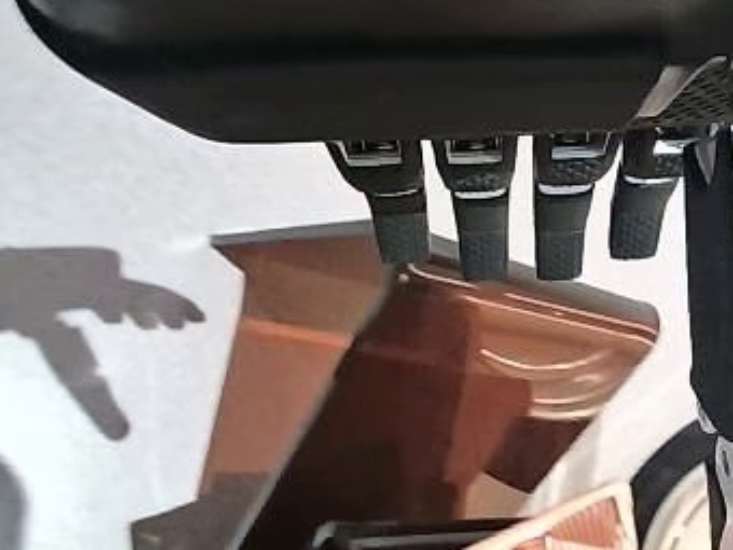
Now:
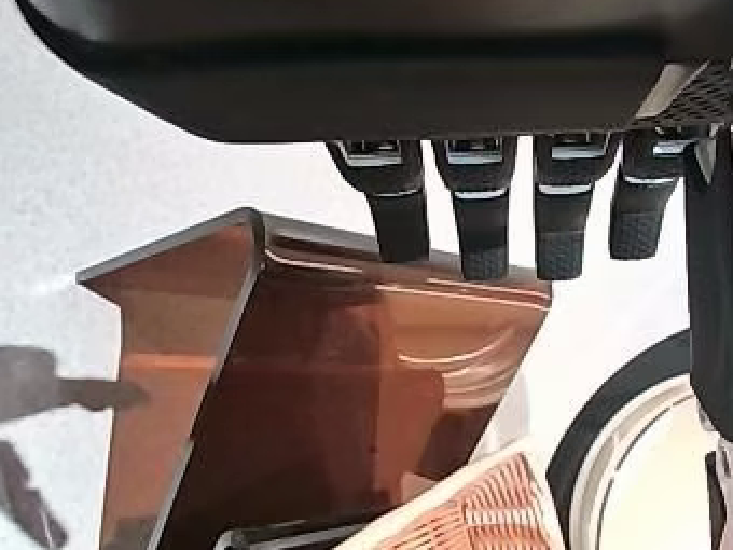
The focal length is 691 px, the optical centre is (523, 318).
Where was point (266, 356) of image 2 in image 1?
[384, 359]
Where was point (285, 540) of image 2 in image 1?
[382, 539]
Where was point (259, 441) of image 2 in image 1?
[362, 433]
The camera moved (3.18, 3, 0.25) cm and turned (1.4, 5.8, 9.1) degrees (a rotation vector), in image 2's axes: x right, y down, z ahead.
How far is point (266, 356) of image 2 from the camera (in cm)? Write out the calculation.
Match in image 1: (384, 359)
Lens distortion: small
Corrected for the turn = (384, 359) rotated by (-1.4, -5.8, -9.1) degrees = (319, 405)
Parallax in x = 319 − 266 = 53 px
Pixels from centre = 319 − 523 = -204 px
Depth = (focal length × move right − pixels from centre × move ahead) / parallax = (691 × 3.18 − (-204) × 0.25) / 53 = (2197.38 − (-51)) / 53 = 2248.38 / 53 = 42.4 cm
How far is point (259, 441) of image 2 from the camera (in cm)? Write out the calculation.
Match in image 1: (362, 433)
Lens distortion: small
Corrected for the turn = (362, 433) rotated by (-1.4, -5.8, -9.1) degrees = (308, 484)
Parallax in x = 308 − 259 = 49 px
Pixels from centre = 308 − 523 = -215 px
Depth = (focal length × move right − pixels from centre × move ahead) / parallax = (691 × 3.18 − (-215) × 0.25) / 49 = (2197.38 − (-53.75)) / 49 = 2251.13 / 49 = 45.9 cm
